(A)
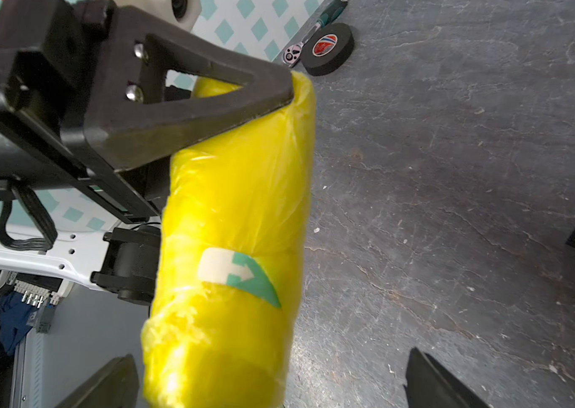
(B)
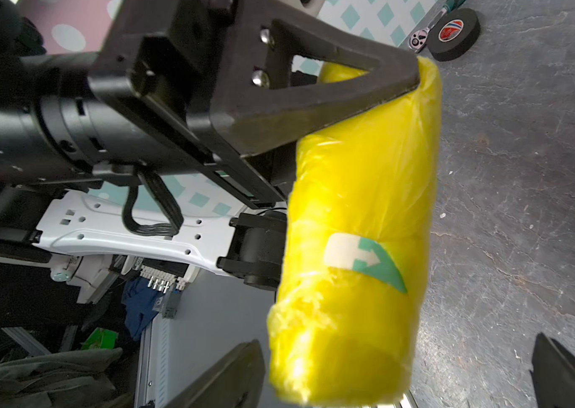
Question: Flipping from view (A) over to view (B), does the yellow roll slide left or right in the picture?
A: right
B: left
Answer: A

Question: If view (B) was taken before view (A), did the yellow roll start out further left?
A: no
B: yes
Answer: A

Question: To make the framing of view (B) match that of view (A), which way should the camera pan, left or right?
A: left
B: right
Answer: B

